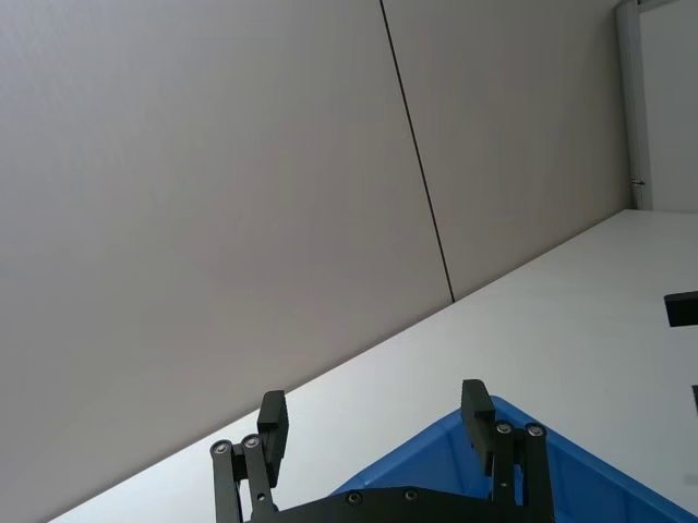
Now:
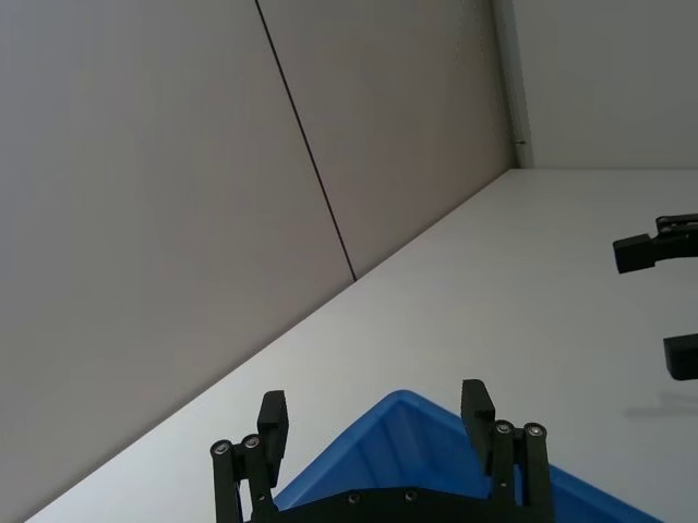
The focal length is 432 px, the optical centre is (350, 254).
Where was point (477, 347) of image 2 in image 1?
[569, 374]
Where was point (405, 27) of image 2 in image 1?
[525, 69]
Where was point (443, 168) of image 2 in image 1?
[552, 203]
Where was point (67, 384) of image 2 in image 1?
[208, 350]
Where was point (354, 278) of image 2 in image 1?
[453, 299]
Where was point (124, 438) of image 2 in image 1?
[242, 405]
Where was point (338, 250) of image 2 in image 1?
[440, 270]
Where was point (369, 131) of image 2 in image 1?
[481, 163]
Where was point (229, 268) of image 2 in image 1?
[343, 274]
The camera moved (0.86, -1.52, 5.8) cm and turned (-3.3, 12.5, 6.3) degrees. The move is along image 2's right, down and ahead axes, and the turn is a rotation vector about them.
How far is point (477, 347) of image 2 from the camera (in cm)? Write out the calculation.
Match in image 1: (569, 374)
Lens distortion: small
With the camera's turn undone = (569, 374) rotated by (3.3, -12.5, -6.3) degrees = (468, 322)
Parallax in y = 322 − 347 = -25 px
Pixels from centre = 322 − 254 = 68 px
Depth = (focal length × move down − pixels from centre × move ahead) / parallax = (432 × (-1.52) − 68 × 5.8) / (-25) = (-656.64 − 394.4) / (-25) = -1051.04 / (-25) = 42.0 cm
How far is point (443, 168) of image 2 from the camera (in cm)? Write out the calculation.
Match in image 1: (552, 203)
Lens distortion: small
With the camera's turn undone = (552, 203) rotated by (3.3, -12.5, -6.3) degrees = (440, 166)
Parallax in x = 440 − 443 = -3 px, too small to triangulate
Depth by eye ≈ 71.7 cm
